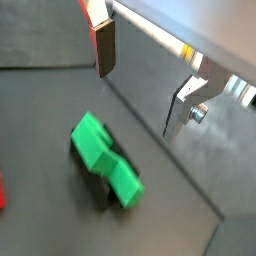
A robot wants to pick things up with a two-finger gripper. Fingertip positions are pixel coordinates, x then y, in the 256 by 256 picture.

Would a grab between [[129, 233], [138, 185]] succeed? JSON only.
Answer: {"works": false, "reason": "off_balance"}

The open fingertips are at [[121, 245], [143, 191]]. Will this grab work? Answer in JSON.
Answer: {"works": false, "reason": "slips"}

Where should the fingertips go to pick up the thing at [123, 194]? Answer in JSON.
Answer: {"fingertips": [[82, 190], [112, 145]]}

